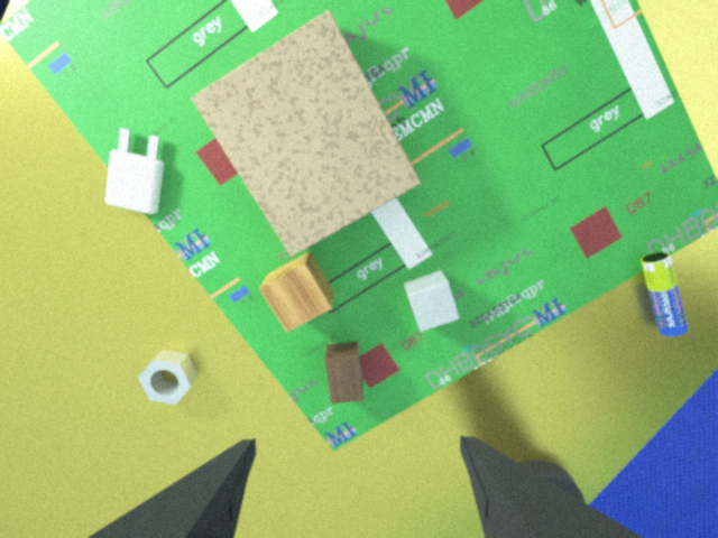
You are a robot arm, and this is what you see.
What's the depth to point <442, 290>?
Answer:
roughly 36.8 centimetres
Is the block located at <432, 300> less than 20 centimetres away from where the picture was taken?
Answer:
nope
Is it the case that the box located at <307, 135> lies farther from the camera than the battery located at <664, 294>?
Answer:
nope
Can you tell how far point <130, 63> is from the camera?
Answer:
roughly 35.1 centimetres
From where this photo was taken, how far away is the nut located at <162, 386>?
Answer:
roughly 41.4 centimetres
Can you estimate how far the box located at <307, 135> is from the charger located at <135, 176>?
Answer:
roughly 14.2 centimetres
